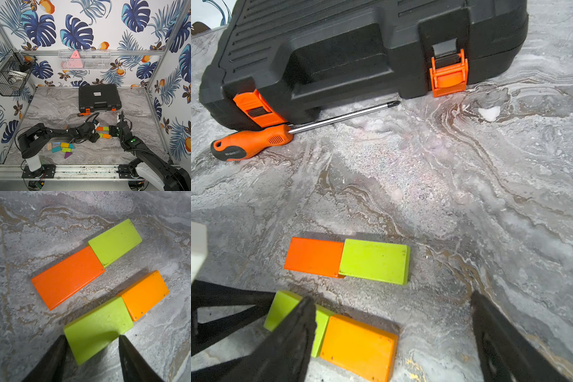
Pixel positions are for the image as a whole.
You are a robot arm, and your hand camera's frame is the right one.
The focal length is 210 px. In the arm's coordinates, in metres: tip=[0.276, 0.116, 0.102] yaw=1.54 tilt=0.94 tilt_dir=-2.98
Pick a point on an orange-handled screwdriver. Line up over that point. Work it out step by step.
Orange-handled screwdriver: pixel (251, 143)
Where the gripper would land: (425, 303)
Offset right in the picture ~ -0.212 m
Offset up in the picture ~ 0.170 m
Picture right, in the arm's axes = (cos(yaw), sin(yaw)) = (cos(1.54), sin(1.54)) = (0.031, 1.000)
Picture up, in the arm's axes = (-sin(yaw), cos(yaw)) = (-1.000, 0.031)
Move = offset right * picture right + offset up * picture up = -0.212 * (0.031, 1.000) + 0.170 * (-1.000, 0.031) = (-0.177, -0.207) m
New position = tip + move = (0.276, 0.116) + (-0.177, -0.207) = (0.099, -0.091) m
Length of the move = sqrt((-0.177)**2 + (-0.207)**2) = 0.272 m
Lined up to begin with (within 0.02 m)? 0.272 >= 0.02, so no
